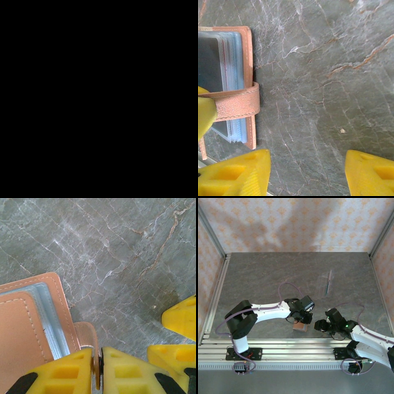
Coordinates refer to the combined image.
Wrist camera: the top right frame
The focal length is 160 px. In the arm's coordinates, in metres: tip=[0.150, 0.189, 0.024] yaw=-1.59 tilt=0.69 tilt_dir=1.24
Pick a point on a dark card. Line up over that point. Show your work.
Dark card: at (206, 61)
Where the gripper would land: (321, 147)
Offset right in the picture ≈ -0.087 m
Offset up in the picture ≈ 0.053 m
Picture right, in the arm's axes = (cos(yaw), sin(yaw)) = (cos(-1.59), sin(-1.59)) = (-0.019, -1.000)
Picture up, in the arm's axes = (-sin(yaw), cos(yaw)) = (1.000, -0.019)
Move = offset right · picture right + offset up · picture up = -0.087 · (-0.019, -1.000) + 0.053 · (1.000, -0.019) = (0.055, 0.086) m
Target = tip + move = (0.150, 0.189) + (0.055, 0.086) = (0.205, 0.275) m
Distance to move = √(0.055² + 0.086²) = 0.102 m
Already lined up (within 0.02 m)? 0.102 ≥ 0.02, so no
